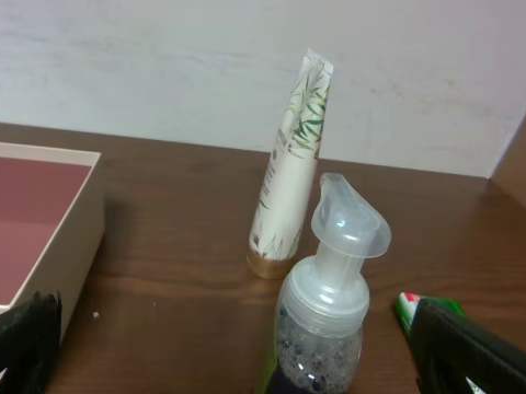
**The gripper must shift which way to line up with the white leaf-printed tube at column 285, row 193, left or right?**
Right

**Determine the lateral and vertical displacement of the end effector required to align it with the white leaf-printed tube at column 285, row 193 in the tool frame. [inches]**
1.7 in to the right, 2.1 in down

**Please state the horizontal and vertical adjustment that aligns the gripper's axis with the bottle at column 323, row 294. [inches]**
1.6 in to the right, 1.6 in down

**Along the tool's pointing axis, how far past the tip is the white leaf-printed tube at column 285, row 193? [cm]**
20.5 cm

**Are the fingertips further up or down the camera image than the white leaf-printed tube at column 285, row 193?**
Down

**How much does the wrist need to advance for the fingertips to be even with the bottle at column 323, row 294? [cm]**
6.0 cm

